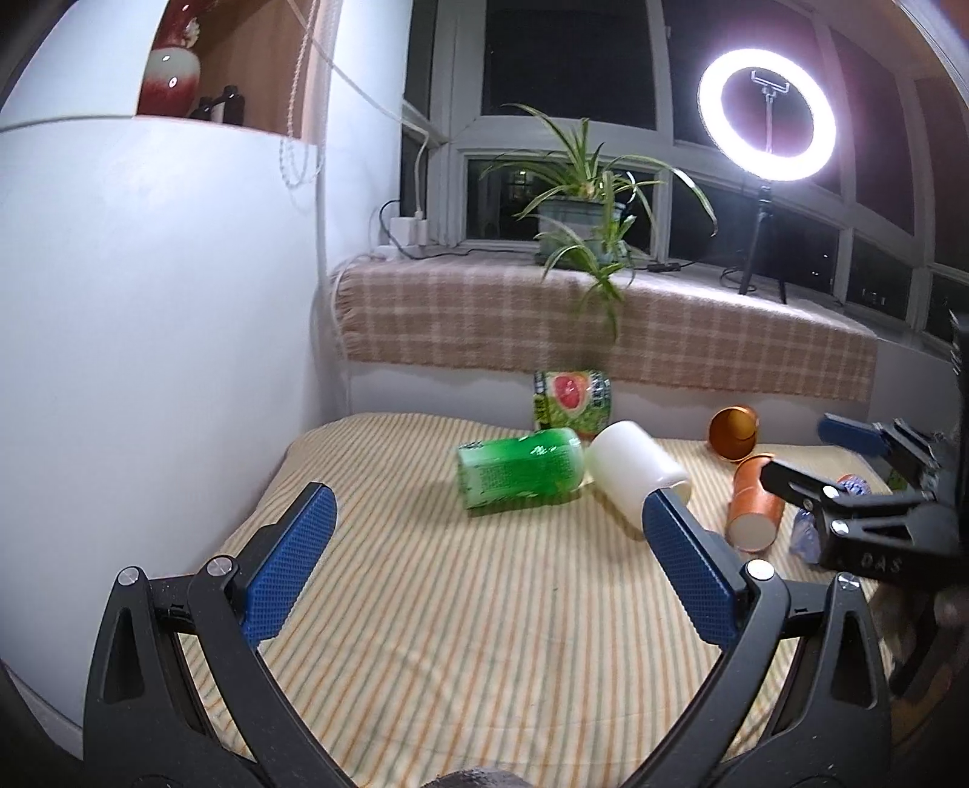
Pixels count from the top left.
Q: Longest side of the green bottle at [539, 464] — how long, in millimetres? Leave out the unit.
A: 116
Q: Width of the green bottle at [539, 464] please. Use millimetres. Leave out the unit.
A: 56
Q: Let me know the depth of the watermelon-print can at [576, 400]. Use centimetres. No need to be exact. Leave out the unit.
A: 44
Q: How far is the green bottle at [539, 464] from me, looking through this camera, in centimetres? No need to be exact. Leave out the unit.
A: 33
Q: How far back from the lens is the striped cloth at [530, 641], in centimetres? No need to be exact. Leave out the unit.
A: 21
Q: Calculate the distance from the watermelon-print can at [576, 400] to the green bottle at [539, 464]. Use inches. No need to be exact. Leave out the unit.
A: 5
